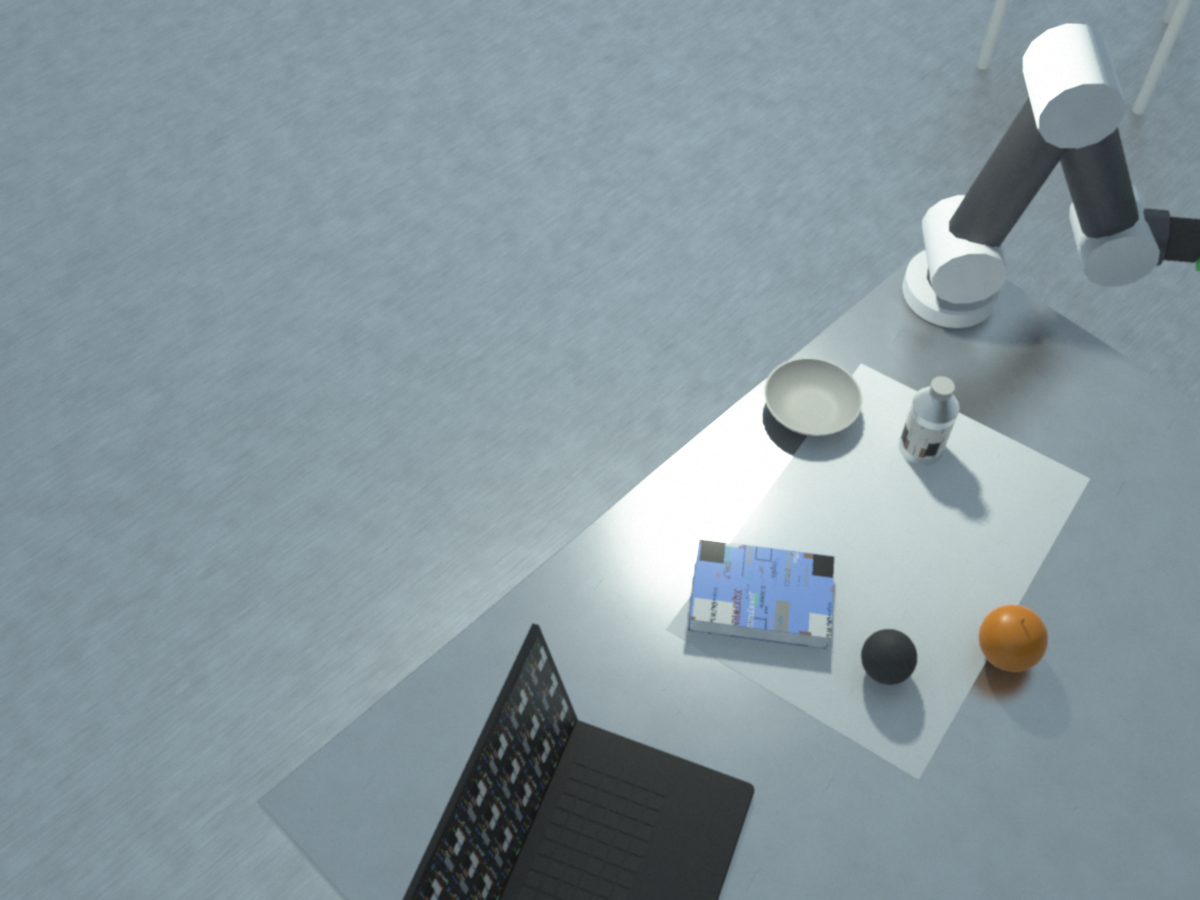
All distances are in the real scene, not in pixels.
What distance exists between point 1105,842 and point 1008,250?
5.651 feet

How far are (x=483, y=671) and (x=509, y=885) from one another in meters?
0.27

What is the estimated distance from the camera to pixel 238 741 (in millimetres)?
2325

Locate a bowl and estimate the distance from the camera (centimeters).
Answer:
(813,396), 195.0 centimeters

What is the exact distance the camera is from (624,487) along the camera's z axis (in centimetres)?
264.4

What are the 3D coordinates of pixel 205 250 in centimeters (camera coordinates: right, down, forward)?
(-84.2, -42.6, 297.6)

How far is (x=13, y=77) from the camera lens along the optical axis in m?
3.29

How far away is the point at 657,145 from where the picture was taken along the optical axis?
10.509 feet

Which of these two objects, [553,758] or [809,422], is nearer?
[553,758]

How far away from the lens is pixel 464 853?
1.41 meters

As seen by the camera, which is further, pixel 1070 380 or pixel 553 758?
pixel 1070 380

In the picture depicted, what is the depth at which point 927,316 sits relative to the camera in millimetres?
2033

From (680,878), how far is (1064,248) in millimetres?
1986

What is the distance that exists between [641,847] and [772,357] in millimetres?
1463

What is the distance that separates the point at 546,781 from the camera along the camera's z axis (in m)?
1.59

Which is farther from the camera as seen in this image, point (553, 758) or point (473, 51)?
point (473, 51)

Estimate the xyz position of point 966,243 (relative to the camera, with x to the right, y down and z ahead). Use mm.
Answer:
(509, -287, 1935)

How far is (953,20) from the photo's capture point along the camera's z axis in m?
3.50

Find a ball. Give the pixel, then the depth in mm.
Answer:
(889, 656), 1649 mm
